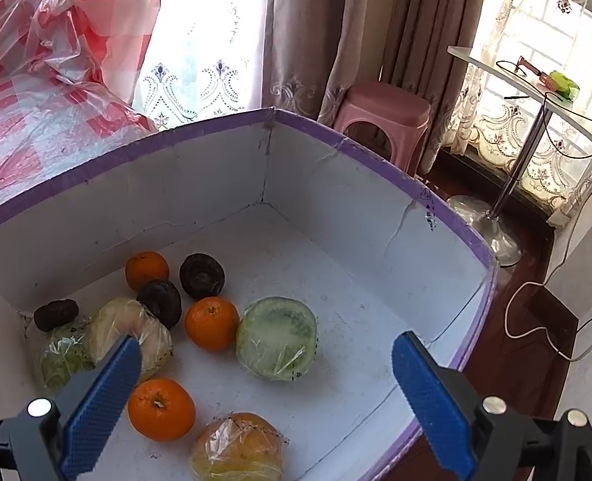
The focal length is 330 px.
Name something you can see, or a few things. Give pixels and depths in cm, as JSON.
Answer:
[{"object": "wrapped fruit", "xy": [238, 456], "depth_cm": 16.6}]

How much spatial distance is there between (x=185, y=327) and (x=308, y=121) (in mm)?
206

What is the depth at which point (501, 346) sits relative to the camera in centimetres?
94.8

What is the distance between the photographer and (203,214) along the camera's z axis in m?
0.326

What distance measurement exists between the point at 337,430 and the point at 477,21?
55.60 inches

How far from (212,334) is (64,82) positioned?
0.354m

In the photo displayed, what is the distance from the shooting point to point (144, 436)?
0.188m

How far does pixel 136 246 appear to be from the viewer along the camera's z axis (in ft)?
0.937

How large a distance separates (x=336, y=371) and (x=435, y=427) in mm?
182

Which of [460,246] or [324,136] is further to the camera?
[324,136]

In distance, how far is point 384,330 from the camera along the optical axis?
0.281m

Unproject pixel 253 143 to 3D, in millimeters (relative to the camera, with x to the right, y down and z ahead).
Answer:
(-40, -93, 310)

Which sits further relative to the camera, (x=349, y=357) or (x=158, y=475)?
(x=349, y=357)

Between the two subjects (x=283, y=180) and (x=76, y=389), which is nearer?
(x=76, y=389)

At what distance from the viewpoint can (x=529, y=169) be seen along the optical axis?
1336 millimetres

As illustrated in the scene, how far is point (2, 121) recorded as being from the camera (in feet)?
0.847

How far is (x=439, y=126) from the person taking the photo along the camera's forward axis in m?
1.311

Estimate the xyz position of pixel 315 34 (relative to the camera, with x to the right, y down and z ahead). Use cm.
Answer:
(7.1, -62.6, 87.8)
